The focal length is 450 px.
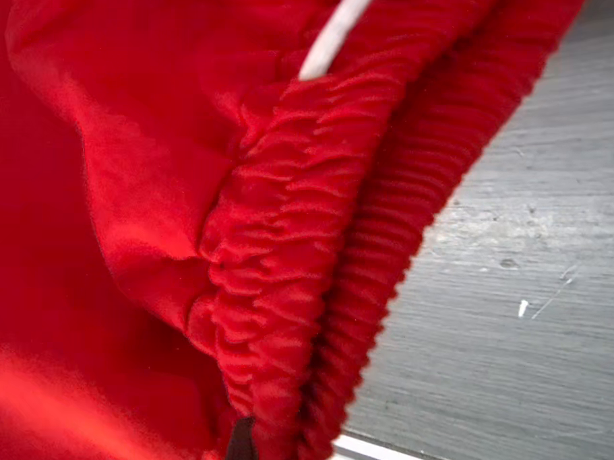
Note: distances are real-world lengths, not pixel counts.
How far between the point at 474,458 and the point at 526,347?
75 millimetres

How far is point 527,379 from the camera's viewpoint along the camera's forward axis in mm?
213

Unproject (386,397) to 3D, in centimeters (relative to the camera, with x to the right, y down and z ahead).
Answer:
(4.4, 8.7, 26.2)

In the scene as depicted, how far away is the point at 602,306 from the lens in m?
0.184

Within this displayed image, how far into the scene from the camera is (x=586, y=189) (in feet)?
0.555

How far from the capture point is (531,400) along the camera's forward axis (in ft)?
0.711

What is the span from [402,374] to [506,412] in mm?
51

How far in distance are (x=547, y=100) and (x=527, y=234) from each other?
0.051 metres

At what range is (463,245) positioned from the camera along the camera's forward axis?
20.3 cm

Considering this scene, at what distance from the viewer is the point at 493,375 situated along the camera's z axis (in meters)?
0.222

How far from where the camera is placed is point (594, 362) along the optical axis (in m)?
0.194

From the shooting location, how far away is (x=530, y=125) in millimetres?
170

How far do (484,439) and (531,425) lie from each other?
27 millimetres

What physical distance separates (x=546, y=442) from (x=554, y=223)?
0.344ft

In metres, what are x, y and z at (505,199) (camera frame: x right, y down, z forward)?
(0.080, -0.012, 0.186)

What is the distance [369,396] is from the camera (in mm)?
269

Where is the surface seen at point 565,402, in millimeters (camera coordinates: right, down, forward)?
(114, 71, 208)
